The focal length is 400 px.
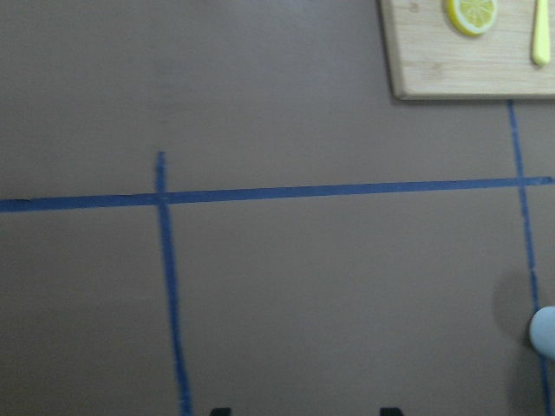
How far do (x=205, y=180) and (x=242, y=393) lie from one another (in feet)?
0.616

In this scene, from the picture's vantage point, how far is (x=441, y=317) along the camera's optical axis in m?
0.420

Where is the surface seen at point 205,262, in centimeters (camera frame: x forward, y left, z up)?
(34.8, 6.2, -4.5)

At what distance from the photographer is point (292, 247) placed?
373 millimetres

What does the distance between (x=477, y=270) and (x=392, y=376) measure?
0.149 metres

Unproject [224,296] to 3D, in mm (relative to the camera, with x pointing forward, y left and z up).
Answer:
(351, 47, -75)

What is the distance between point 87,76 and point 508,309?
48.2cm

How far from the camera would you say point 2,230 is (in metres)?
0.302

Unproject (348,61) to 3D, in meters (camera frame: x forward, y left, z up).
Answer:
(0.403, -0.070, 0.149)

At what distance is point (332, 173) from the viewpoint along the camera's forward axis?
39.1 centimetres

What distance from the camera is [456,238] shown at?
432mm

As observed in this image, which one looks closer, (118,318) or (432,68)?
(118,318)

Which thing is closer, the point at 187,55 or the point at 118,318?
the point at 118,318

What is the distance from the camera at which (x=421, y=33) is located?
0.416 meters

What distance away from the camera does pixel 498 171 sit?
0.456 m

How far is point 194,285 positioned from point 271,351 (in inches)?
3.63

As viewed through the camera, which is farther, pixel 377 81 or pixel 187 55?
pixel 377 81

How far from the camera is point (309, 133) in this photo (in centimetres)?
38.5

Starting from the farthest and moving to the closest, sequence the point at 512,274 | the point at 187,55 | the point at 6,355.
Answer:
1. the point at 512,274
2. the point at 187,55
3. the point at 6,355

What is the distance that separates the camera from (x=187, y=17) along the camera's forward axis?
1.162ft

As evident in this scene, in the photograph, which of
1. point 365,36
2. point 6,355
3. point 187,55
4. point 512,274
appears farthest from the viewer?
point 512,274

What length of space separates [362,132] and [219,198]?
0.523ft

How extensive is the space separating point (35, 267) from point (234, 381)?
186 mm
